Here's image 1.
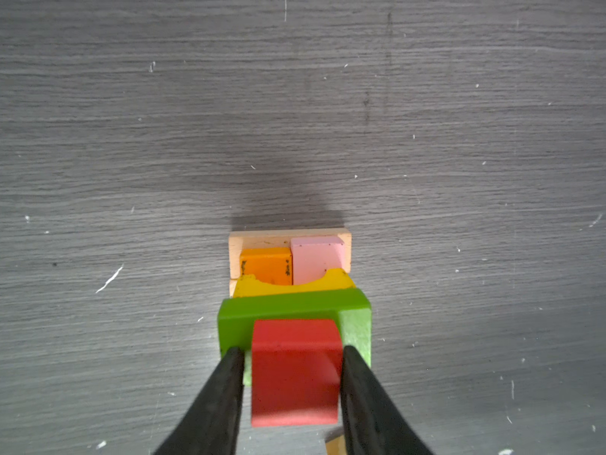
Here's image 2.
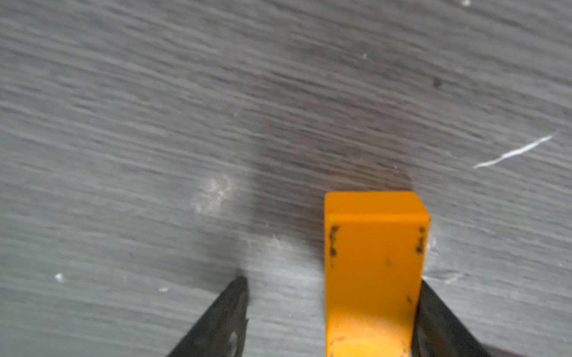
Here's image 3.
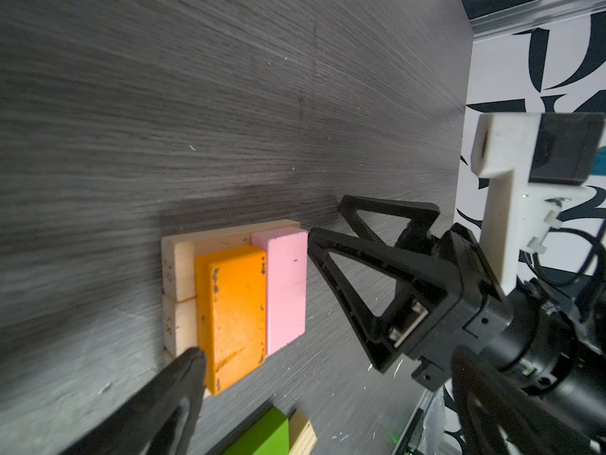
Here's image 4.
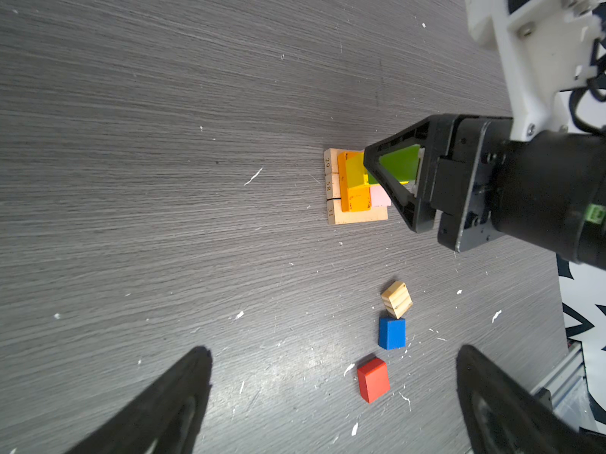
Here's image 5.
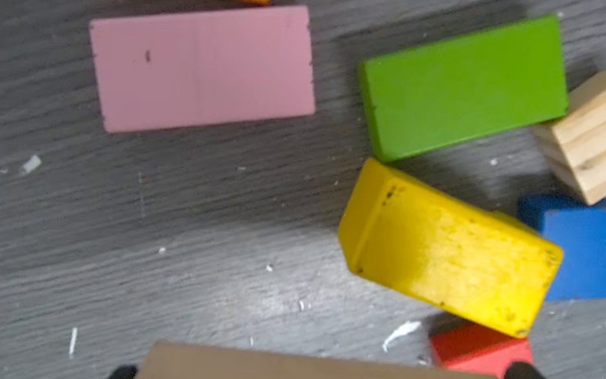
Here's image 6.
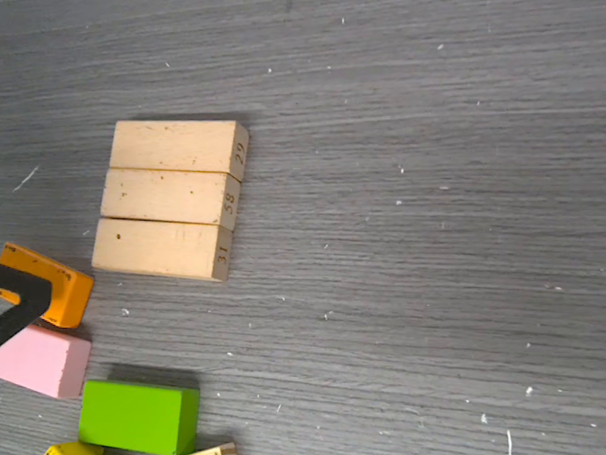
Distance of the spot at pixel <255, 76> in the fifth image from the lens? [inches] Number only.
4.8
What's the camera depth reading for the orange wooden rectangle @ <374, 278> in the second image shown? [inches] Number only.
3.0
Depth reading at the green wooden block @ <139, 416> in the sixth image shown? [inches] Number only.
9.4
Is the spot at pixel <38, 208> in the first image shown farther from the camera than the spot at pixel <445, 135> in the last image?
no
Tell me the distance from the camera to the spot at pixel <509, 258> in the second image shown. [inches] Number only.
3.4
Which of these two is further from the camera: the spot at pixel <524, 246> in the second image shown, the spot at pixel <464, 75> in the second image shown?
spot at pixel <524, 246> in the second image shown
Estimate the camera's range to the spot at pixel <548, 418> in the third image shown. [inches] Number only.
2.4
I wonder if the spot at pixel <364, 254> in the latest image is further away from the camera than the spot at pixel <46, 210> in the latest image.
no
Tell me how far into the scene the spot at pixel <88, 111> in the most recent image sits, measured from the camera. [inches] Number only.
12.6
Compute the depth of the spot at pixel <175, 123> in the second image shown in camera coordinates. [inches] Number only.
3.1
